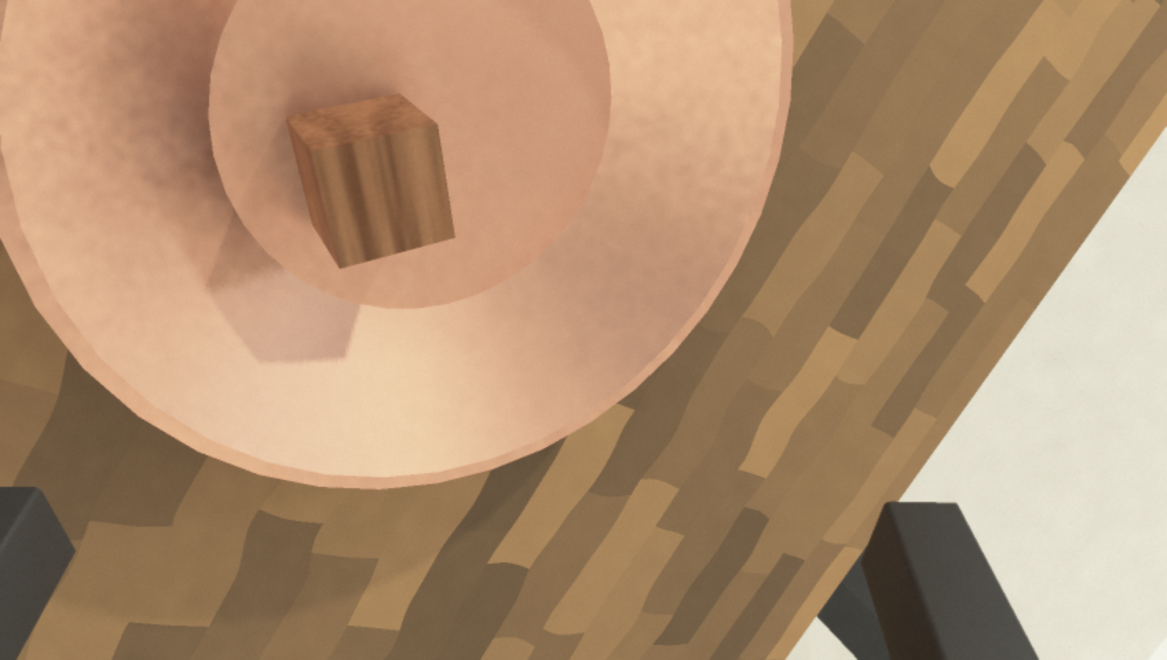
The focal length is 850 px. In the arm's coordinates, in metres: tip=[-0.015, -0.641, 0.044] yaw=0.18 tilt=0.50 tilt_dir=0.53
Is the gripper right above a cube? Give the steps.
Cube: pixel (372, 178)
Where the gripper would land: (307, 243)
Offset right in the picture: about 0.009 m
Offset up in the picture: about 0.020 m
Picture right, in the arm's axes = (cos(yaw), sin(yaw)) = (cos(0.18), sin(0.18)) = (0.984, 0.179)
Picture up, in the arm's axes = (-sin(yaw), cos(yaw)) = (-0.179, 0.984)
Move = offset right * picture right + offset up * picture up = 0.009 * (0.984, 0.179) + 0.020 * (-0.179, 0.984) = (0.005, 0.021) m
Goal = tip + move = (-0.015, -0.641) + (0.005, 0.021) = (-0.010, -0.620) m
Distance to move = sqrt(0.005^2 + 0.021^2) = 0.022 m
Lined up (within 0.02 m)? 0.022 >= 0.02, so no
